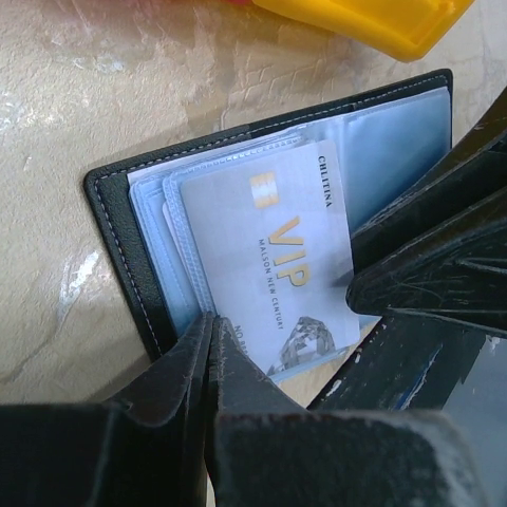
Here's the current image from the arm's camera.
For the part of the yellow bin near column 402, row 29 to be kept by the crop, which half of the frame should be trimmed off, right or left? left
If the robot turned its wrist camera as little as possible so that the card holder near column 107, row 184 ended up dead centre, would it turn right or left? left
